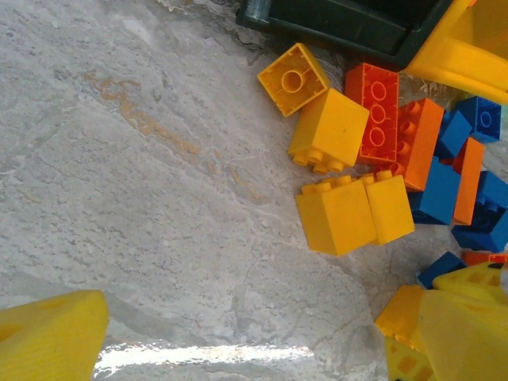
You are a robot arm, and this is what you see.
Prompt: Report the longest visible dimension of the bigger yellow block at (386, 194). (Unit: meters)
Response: 0.044 metres.

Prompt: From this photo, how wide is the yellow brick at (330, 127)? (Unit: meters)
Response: 0.042 metres.

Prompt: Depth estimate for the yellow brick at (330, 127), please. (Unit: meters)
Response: 0.183 metres.

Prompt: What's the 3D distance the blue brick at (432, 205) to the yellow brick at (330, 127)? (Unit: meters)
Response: 0.096 metres.

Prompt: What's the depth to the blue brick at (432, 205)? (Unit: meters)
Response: 0.212 metres.

